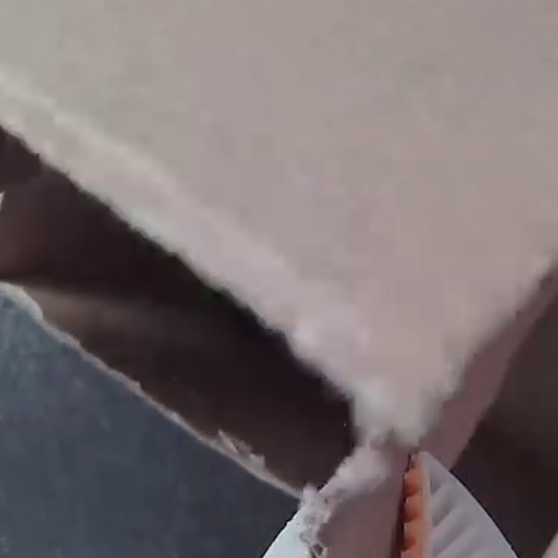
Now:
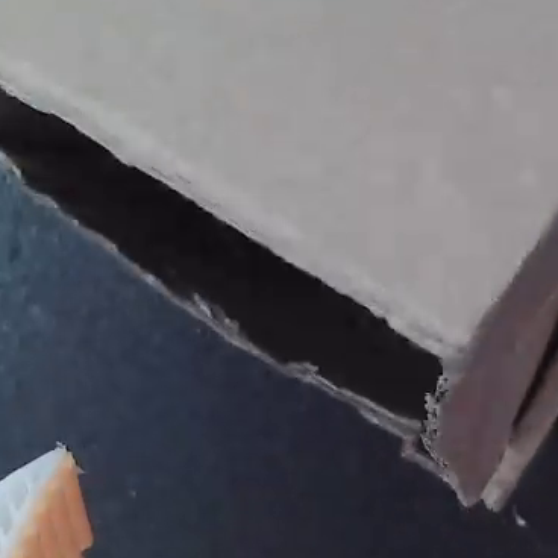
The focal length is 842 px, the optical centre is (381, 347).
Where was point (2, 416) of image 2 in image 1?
[48, 480]
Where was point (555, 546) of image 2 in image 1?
out of view
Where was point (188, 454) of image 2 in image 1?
[231, 532]
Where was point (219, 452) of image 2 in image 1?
[261, 533]
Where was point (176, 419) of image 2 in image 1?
[218, 498]
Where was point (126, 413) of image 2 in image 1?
[170, 488]
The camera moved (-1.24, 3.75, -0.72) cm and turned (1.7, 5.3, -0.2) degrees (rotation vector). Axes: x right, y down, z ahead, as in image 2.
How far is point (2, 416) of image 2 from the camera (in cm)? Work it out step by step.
Same point in image 1: (48, 480)
Lens distortion: too large to triangulate
Estimated depth: about 32.4 cm
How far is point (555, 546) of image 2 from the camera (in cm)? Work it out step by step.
Same point in image 1: out of view, so can't triangulate
Estimated depth: about 25.4 cm
